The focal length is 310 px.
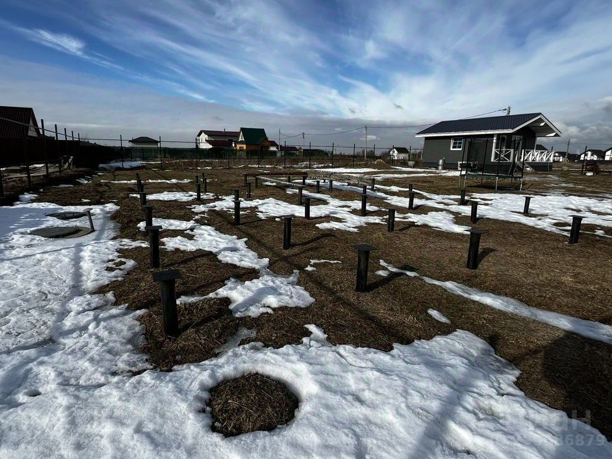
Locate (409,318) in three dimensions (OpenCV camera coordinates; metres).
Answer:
(1.15, 0.99, 3.66)

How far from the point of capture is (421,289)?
4446mm

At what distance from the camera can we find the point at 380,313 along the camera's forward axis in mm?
3732

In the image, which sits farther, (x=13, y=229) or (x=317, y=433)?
(x=13, y=229)

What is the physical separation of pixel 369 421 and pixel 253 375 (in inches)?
37.5

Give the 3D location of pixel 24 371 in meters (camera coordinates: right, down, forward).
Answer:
(-2.29, 1.14, 2.50)

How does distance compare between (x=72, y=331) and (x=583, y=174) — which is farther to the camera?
(x=583, y=174)

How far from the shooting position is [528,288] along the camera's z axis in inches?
185

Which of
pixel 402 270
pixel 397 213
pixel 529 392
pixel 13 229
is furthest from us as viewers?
pixel 397 213

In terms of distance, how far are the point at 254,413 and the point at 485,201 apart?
12462 mm

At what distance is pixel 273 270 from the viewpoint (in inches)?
192

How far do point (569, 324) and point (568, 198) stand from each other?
41.8ft

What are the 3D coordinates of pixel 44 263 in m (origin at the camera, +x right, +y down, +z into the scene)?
(-3.99, 0.51, 4.58)

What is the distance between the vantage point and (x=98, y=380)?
249 centimetres

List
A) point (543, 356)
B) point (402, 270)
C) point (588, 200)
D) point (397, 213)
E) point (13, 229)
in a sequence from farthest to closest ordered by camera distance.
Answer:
point (588, 200), point (397, 213), point (13, 229), point (402, 270), point (543, 356)

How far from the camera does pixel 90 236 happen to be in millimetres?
6048

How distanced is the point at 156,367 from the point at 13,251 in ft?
14.2

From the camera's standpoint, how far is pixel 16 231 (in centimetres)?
603

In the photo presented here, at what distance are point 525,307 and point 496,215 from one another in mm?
6400

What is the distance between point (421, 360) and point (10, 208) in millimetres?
10244

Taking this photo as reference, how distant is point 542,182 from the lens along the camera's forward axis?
20497 millimetres

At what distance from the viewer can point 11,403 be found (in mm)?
2201

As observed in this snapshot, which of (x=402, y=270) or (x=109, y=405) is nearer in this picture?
(x=109, y=405)
